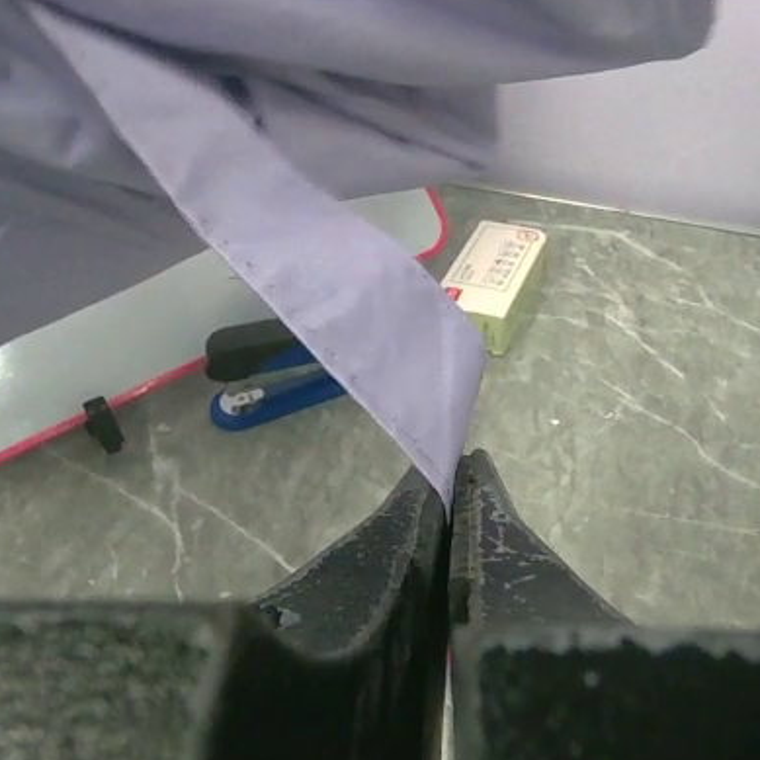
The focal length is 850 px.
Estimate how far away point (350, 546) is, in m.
0.099
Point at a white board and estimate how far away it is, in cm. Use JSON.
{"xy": [20, 385], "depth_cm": 50.0}
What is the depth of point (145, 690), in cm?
3.2
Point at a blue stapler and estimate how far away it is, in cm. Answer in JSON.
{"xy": [274, 389], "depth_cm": 54.4}
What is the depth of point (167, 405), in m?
0.553
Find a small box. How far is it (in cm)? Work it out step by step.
Pixel: (495, 268)
Edges: (453, 263), (526, 297)
Span in pixels = sqrt((526 - 453)^2 + (297 - 263)^2) = 81 px
True span ≈ 6.0 cm
Distance from the camera = focal length * true span / span in pixels = 850 * 6.0 / 81 = 63.0 cm
